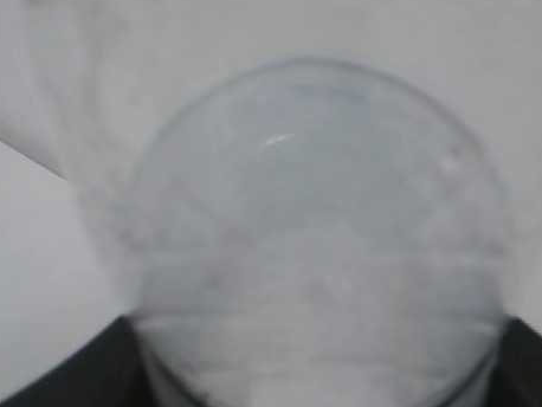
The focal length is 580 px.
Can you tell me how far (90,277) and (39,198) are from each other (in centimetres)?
11.4

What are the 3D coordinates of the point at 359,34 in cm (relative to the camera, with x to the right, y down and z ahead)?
(5.0, -9.7, 32.5)

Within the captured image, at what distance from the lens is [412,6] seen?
32.1cm

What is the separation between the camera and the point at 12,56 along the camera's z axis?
50.8 centimetres

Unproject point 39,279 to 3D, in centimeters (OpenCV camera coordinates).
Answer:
(-16.8, 5.5, 44.8)

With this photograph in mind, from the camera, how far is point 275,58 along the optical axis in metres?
0.327

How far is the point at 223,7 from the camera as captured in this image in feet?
1.056

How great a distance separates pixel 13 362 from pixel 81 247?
0.370ft

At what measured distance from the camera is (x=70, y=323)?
41.7cm

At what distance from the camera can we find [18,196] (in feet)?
1.722

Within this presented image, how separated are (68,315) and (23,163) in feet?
0.665

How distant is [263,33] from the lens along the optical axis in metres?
0.325

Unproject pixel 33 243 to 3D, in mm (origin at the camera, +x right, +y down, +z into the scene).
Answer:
(-185, 30, 479)

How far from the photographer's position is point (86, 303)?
434 mm

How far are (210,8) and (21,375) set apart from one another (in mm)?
250

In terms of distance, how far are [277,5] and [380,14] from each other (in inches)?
2.33

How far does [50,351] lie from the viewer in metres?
0.397
